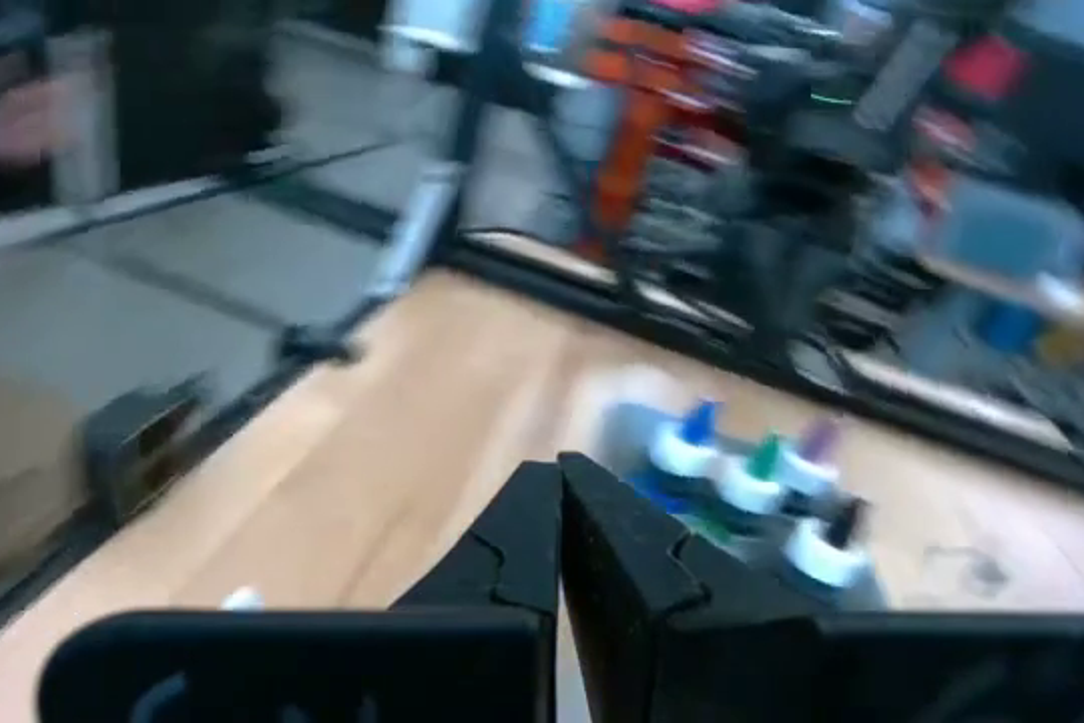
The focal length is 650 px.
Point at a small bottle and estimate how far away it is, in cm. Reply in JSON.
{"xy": [751, 491], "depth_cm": 31.1}
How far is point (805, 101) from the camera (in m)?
0.399
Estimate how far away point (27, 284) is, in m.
1.859
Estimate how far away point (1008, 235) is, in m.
1.896
